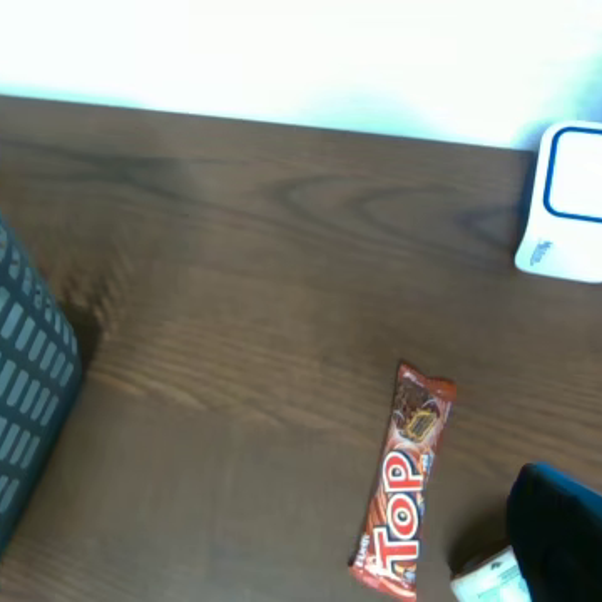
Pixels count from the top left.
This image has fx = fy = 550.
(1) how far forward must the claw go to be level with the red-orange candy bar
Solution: Roughly 22.0 cm
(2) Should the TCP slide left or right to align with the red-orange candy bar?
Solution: Right
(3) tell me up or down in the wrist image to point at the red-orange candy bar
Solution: Down
